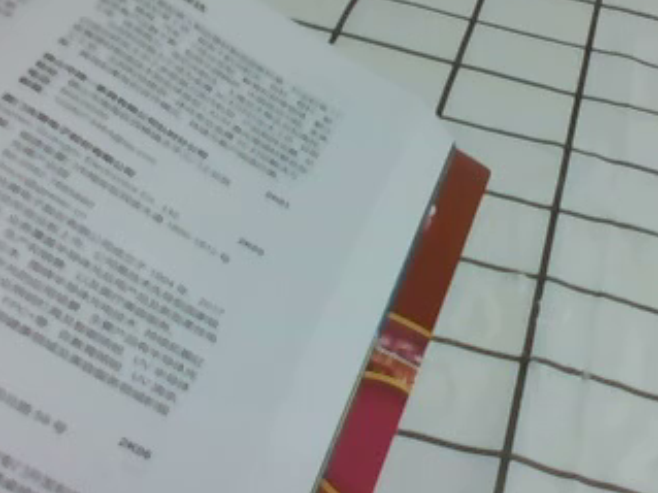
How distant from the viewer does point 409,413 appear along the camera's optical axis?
12.96 inches

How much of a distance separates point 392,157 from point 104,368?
0.440 ft

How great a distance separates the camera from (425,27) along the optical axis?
1.643 ft

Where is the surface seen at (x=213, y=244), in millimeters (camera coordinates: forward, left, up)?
(351, 32, 1)

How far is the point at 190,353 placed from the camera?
1.063 ft

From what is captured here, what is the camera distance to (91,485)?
288 millimetres

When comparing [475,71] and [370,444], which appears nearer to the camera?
[370,444]

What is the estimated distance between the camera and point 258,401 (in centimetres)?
31.4

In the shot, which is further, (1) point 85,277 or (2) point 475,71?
(2) point 475,71

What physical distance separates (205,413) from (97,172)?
84mm

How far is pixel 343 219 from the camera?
376mm

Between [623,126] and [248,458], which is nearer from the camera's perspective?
[248,458]

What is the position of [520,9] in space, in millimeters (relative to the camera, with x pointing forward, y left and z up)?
(525, -80, 99)

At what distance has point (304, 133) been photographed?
1.324 ft

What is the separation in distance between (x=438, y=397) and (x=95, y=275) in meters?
0.096

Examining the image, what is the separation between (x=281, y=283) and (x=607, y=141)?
6.43 inches

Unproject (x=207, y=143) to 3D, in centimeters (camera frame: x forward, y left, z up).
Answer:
(37.9, 3.6, 3.1)

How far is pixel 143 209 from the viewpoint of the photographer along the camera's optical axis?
1.155 ft

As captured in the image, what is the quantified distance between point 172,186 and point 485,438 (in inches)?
4.52

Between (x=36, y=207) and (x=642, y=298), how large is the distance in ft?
0.603

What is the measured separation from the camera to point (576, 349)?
0.363 m
